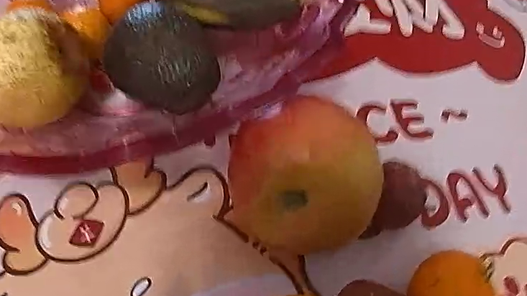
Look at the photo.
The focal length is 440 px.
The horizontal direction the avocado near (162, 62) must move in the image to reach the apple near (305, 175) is right.
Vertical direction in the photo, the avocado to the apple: down.
